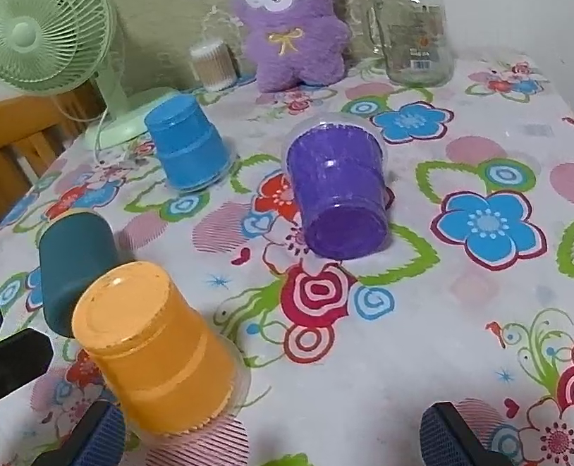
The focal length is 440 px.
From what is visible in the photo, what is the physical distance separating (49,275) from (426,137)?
337 mm

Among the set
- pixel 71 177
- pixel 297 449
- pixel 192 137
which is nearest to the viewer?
pixel 297 449

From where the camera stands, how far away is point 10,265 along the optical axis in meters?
0.41

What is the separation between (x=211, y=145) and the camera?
0.39m

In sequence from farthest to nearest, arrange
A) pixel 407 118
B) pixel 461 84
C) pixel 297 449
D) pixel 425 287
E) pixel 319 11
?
1. pixel 319 11
2. pixel 461 84
3. pixel 407 118
4. pixel 425 287
5. pixel 297 449

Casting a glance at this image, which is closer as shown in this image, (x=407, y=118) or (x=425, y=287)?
(x=425, y=287)

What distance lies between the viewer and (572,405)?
166 mm

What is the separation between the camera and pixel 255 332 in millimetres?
255

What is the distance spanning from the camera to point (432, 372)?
0.20 m

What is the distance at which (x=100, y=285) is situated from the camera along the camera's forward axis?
0.649 ft

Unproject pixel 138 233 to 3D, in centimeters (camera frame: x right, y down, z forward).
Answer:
(-13.4, -0.2, 37.8)

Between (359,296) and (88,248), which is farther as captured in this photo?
(88,248)

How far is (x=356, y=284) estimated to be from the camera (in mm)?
263

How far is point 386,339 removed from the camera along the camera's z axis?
22.8 centimetres

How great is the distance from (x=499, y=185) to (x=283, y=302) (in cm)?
19.1

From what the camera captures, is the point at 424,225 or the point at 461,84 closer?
the point at 424,225

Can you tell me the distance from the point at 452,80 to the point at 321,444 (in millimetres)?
449

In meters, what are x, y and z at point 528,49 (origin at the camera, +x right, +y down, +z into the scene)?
(0.357, -0.284, 0.534)

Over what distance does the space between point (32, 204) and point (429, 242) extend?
51.1 cm

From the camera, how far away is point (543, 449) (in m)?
0.16

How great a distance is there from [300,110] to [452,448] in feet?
1.49

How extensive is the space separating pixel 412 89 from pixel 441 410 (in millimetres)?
451

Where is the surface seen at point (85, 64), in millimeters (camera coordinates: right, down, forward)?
(-261, -232, 502)
